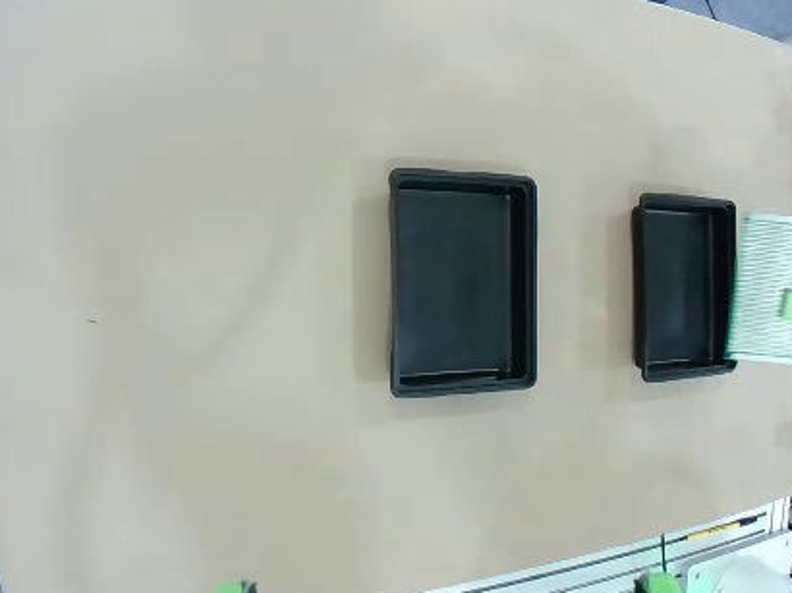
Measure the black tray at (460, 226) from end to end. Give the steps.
Physical span ≈ 18.7 cm
Endpoints: (462, 174), (462, 391)
Span in the image = 391 - 174 = 217 px
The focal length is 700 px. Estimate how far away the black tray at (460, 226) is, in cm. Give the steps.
Depth = focal length × physical span / span in the image = 700 × 18.7 / 217 = 60.3 cm
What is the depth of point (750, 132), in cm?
73.9
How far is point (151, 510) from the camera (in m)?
0.53
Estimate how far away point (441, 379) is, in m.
0.61
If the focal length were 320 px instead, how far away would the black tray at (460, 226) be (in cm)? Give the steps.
Depth = focal length × physical span / span in the image = 320 × 18.7 / 217 = 27.6 cm
